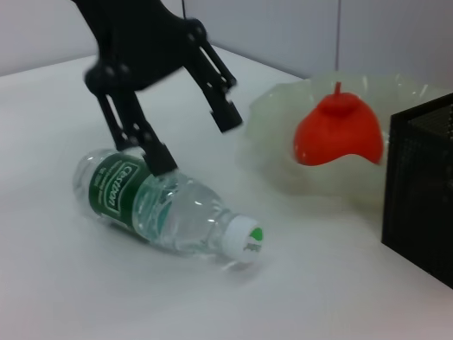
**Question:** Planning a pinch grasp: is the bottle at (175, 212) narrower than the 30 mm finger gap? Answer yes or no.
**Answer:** No.

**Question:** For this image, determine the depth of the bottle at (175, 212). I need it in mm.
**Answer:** 400 mm.

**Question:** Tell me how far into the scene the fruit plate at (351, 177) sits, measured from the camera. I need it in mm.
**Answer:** 444 mm.

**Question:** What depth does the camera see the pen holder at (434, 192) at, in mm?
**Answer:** 357 mm.

